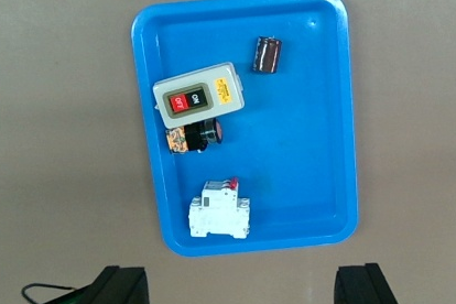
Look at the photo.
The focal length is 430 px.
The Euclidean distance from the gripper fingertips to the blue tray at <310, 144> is 42 cm.
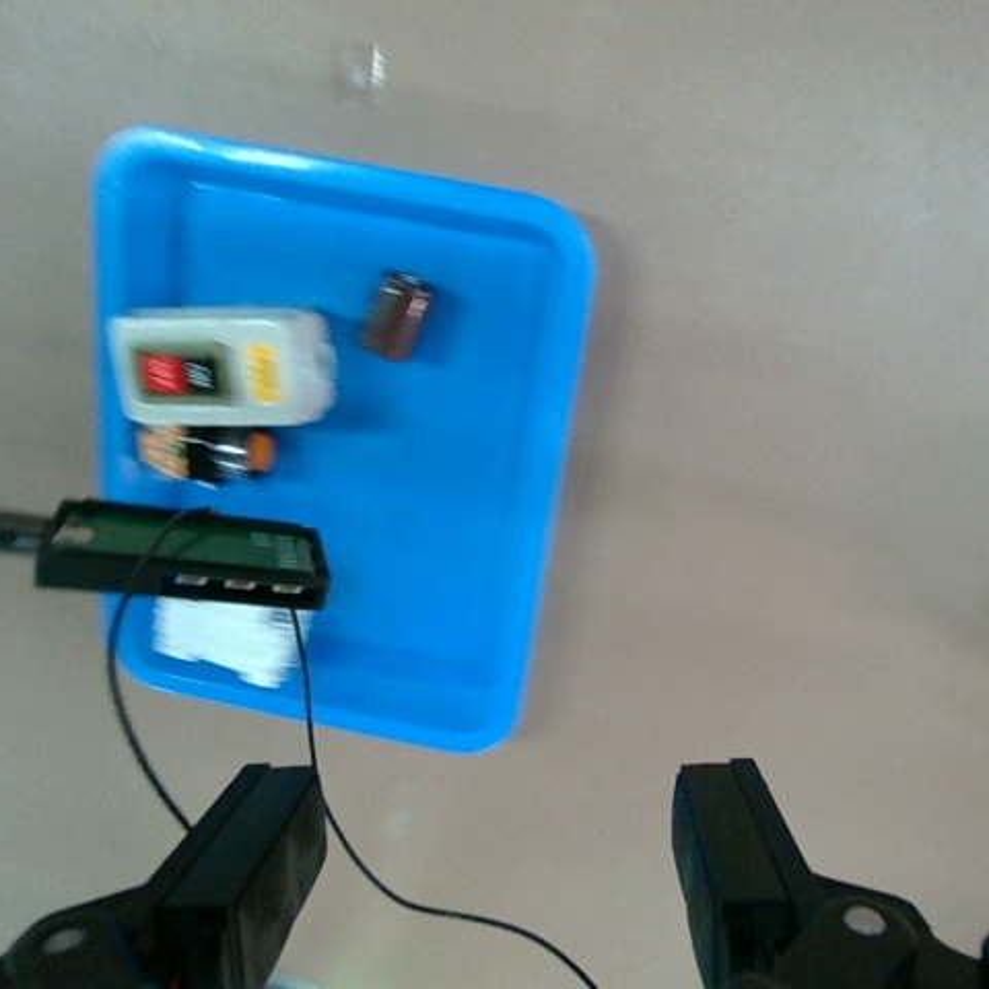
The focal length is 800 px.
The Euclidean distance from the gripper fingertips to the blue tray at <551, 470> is 28 cm.
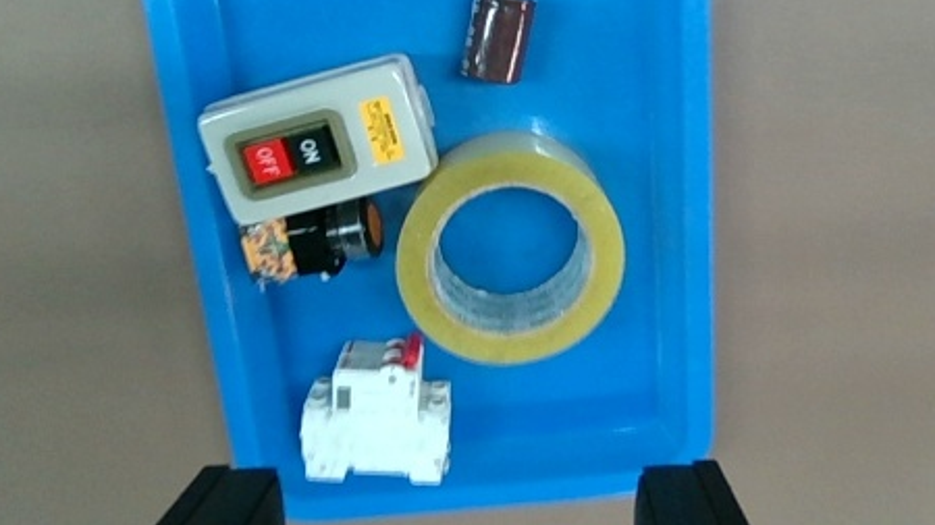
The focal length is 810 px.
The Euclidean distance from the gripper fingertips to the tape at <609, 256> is 24 cm.
